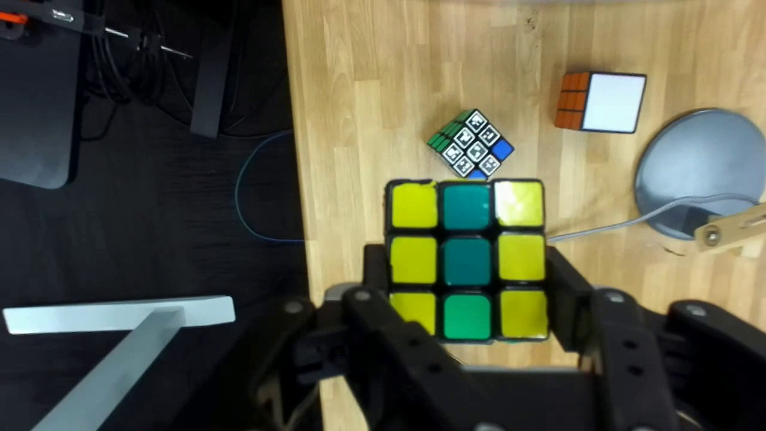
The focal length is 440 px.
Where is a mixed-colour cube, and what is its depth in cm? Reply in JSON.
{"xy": [464, 225], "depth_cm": 15.1}
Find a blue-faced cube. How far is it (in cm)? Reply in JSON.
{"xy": [469, 142], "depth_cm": 41.7}
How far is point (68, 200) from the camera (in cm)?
120.3
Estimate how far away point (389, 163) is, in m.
0.478
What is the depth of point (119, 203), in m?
1.220
